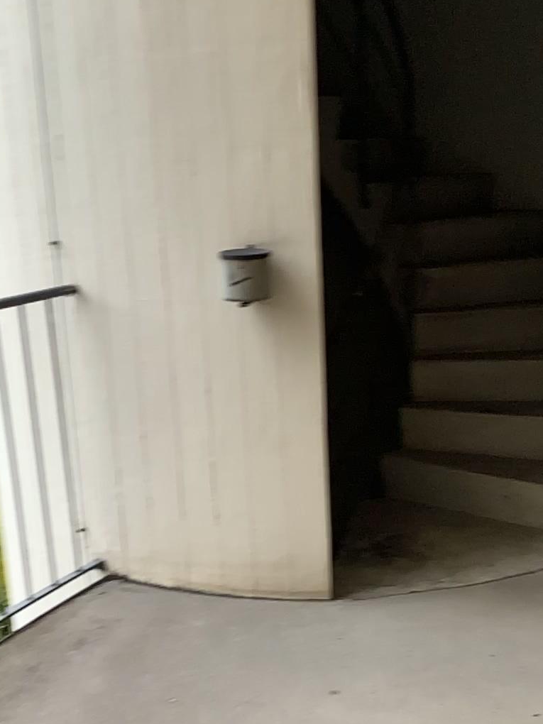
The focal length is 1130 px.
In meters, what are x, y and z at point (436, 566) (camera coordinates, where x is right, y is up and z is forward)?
(0.59, -0.73, 3.97)

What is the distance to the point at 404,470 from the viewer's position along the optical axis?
4.74 meters

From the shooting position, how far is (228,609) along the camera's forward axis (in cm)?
363

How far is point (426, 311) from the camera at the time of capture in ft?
16.2

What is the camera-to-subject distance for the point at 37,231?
3.86 metres

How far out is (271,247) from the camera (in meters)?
3.49

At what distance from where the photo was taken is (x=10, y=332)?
4.00 m

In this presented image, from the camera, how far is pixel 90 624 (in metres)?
3.55

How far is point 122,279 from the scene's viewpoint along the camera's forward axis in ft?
12.0

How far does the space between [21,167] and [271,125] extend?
3.03 ft

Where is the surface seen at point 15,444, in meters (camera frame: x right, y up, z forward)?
(-0.90, -0.29, 4.02)

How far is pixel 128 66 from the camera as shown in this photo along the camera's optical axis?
352 cm

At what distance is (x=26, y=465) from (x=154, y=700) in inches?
49.8

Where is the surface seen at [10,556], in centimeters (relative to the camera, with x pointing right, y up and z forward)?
(-92, -69, 401)
